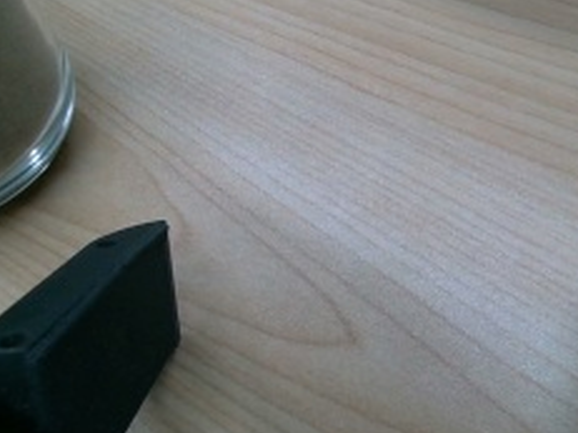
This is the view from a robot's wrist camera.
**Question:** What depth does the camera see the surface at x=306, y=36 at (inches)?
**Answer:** 5.6 inches

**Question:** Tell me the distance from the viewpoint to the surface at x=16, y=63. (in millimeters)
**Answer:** 107 millimeters

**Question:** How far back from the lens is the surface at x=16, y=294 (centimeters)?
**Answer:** 10.9 centimeters

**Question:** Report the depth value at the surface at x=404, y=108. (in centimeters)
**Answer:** 12.7 centimeters

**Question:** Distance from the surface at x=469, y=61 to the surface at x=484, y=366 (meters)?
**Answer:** 0.079 meters

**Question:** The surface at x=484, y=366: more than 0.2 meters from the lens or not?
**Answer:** No

